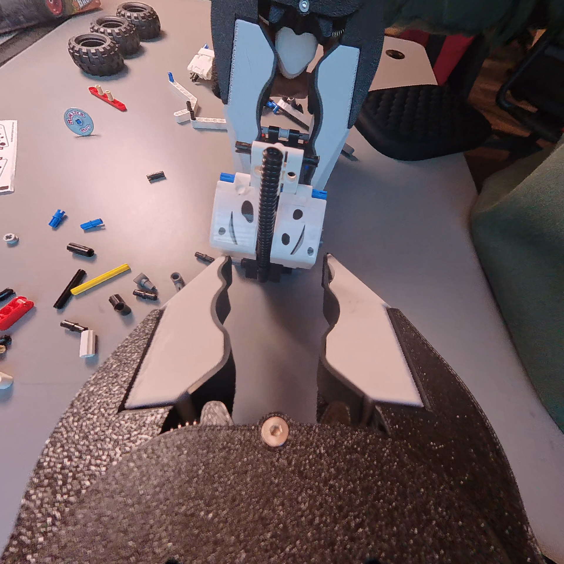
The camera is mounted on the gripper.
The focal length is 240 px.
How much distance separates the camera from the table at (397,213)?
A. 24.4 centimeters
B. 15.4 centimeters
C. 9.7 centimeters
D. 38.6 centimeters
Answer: A
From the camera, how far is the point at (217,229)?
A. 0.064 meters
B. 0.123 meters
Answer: B
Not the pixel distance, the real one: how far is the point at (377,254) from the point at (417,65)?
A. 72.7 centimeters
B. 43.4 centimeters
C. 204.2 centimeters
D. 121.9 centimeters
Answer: B
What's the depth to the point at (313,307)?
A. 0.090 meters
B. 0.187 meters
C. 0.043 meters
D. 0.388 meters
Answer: B
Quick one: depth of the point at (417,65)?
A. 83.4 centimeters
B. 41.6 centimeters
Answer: B
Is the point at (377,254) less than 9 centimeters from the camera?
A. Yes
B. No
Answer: B
